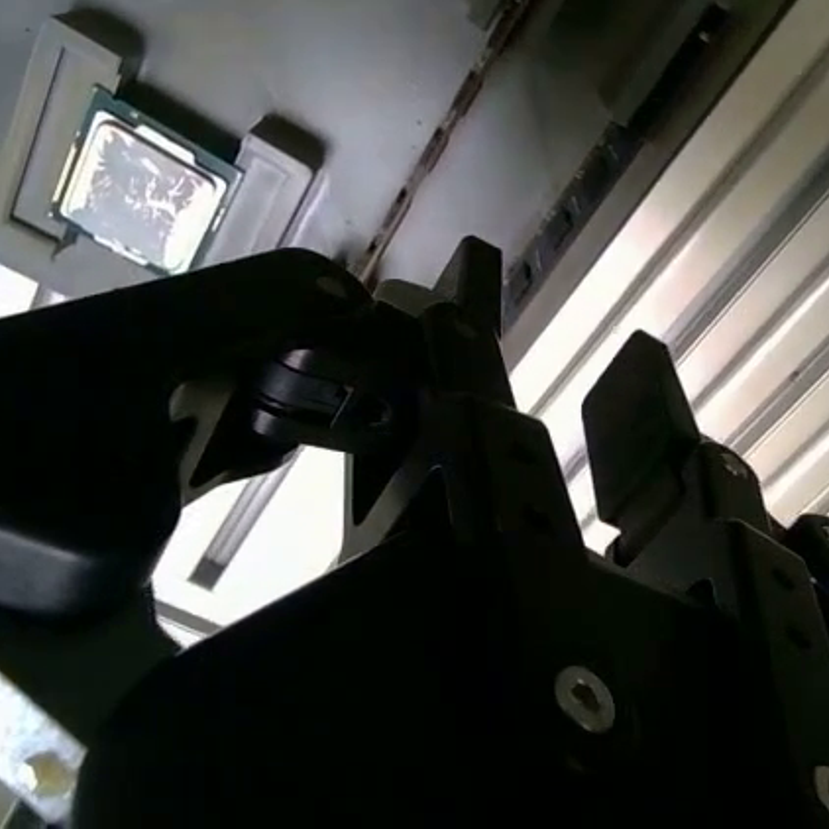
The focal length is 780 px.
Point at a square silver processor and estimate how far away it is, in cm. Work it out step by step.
Position in the image: (140, 195)
Edge pixels: (78, 155), (210, 231)
Apparent size = √((210 − 78)² + (231 − 155)²) = 152 px
True size ≈ 3.4 cm
Depth = focal length × true size ÷ apparent size = 780 × 3.4 ÷ 152 = 17.4 cm
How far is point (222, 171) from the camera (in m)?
0.185
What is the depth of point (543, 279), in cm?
20.3
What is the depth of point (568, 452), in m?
0.246
